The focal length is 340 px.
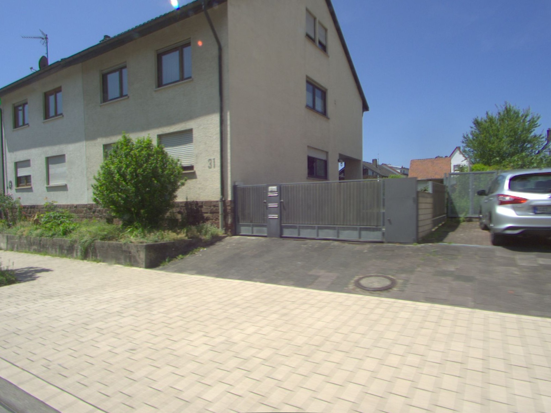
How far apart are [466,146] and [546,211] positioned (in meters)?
24.5

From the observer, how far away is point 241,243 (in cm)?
916

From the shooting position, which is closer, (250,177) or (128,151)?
(128,151)

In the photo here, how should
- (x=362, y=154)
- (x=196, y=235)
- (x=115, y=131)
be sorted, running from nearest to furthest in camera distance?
1. (x=196, y=235)
2. (x=115, y=131)
3. (x=362, y=154)

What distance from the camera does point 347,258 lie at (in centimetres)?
703

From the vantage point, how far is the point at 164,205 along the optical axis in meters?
9.46

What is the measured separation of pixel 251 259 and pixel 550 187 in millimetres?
6738

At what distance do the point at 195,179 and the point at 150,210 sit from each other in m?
2.01

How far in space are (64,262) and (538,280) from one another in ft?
34.0

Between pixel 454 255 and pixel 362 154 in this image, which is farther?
pixel 362 154

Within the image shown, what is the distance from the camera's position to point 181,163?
10526mm

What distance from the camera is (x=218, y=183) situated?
1043 centimetres

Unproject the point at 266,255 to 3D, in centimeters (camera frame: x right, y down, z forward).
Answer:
(-22, 110, 789)

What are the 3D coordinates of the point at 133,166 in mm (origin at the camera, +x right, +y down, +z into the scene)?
(-3741, -1011, 9003)

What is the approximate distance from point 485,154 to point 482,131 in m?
1.74

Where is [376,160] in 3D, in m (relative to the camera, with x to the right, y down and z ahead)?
(21.01, -9.23, 70.31)

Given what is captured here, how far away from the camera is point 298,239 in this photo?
9036 millimetres

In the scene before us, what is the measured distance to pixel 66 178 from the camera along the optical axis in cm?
1548

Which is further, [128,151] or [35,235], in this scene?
[35,235]

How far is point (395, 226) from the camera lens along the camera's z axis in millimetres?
7645

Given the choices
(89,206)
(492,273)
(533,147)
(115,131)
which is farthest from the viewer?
(533,147)

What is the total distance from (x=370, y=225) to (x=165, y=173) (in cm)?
595

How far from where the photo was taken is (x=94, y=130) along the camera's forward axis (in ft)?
46.0
